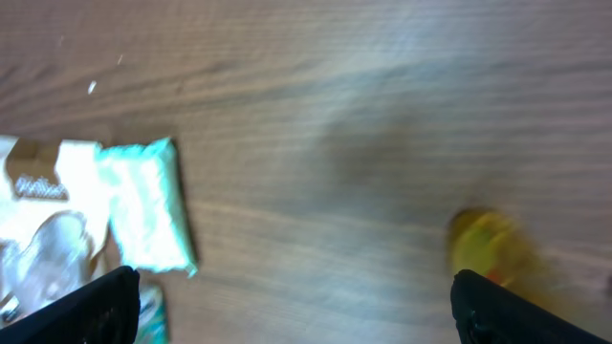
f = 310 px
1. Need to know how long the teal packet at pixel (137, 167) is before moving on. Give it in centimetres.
11.8 centimeters
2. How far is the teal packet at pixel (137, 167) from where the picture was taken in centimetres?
25.8 centimeters
